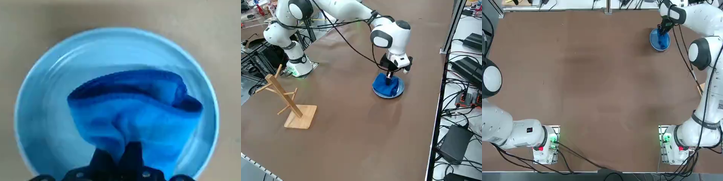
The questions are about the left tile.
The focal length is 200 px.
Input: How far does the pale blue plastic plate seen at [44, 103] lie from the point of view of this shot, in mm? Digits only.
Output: 202
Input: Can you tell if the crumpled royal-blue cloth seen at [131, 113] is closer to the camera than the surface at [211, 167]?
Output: yes
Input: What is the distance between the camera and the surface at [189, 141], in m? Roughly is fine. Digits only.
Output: 0.21
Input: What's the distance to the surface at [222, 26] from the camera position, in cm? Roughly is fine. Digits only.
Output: 18
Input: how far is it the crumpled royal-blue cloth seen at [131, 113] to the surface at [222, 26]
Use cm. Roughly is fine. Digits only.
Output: 13
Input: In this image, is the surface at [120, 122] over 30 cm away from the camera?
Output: no
